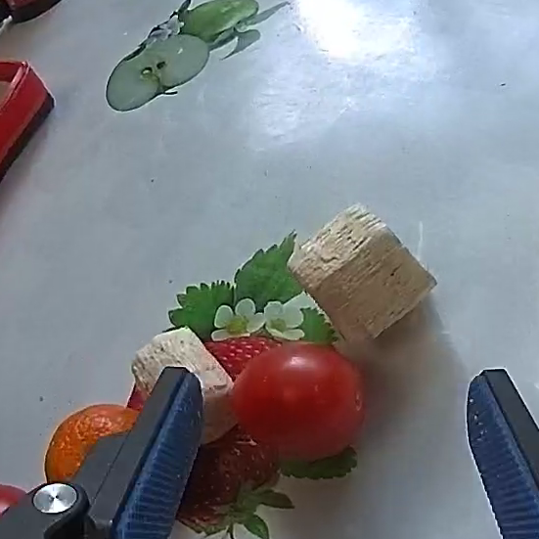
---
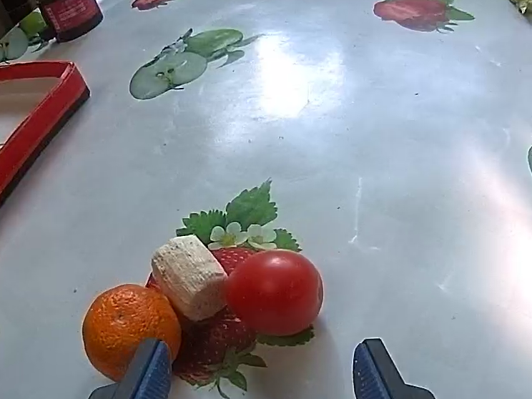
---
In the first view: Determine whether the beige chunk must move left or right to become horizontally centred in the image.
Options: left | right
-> left
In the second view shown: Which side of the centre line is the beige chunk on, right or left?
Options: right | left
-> left
